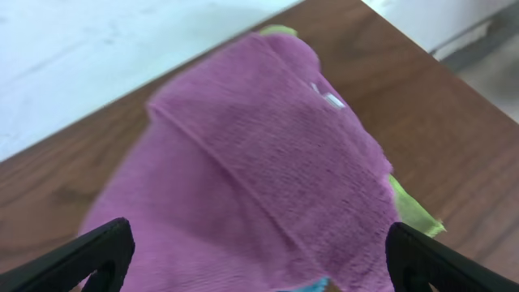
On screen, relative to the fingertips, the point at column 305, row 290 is lower.
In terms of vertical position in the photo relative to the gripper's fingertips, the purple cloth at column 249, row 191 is further up.
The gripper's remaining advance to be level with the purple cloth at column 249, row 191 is 54mm.
